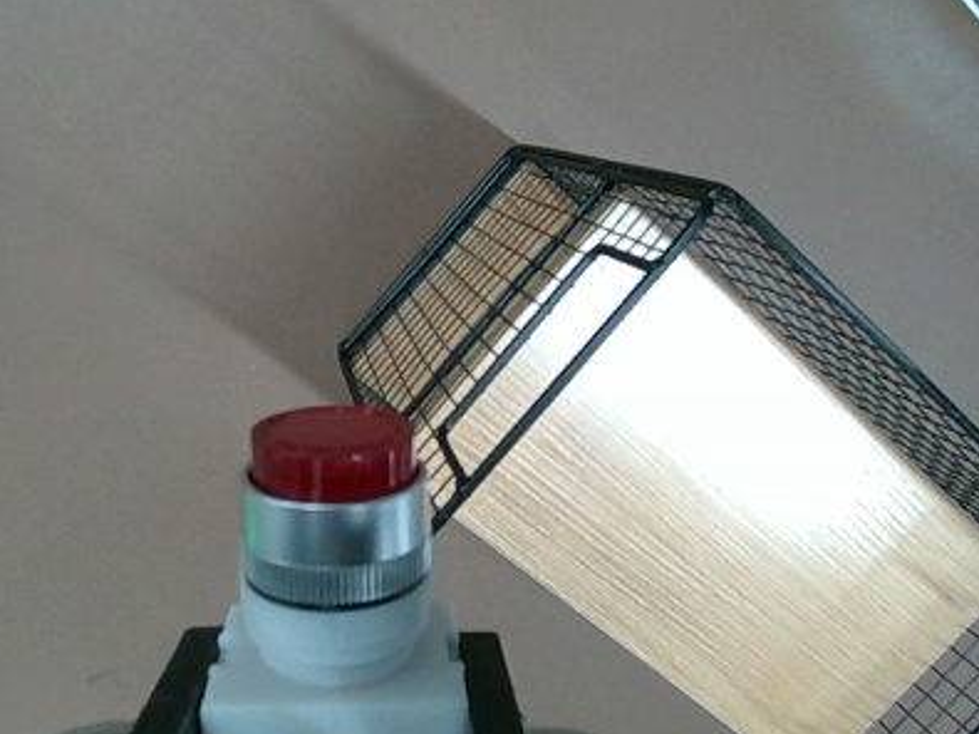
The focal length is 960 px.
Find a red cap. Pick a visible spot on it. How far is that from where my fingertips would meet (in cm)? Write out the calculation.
Where the fingertips would meet: at (341, 718), depth ≈ 16.4 cm
Red cap: at (313, 455), depth ≈ 12.7 cm
Ahead = object depth − fingertip depth = 12.7 − 16.4 = -3.7 cm
Right of the fingertips ≈ -0.1 cm
Down from the fingertips ≈ -4.9 cm
Distance = √(ahead² + right² + down²) = √((-3.7)² + (-0.1)² + (-4.9)²) = 6.1 cm
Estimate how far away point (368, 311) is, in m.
0.551
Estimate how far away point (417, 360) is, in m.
0.441
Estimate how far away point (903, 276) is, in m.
0.592
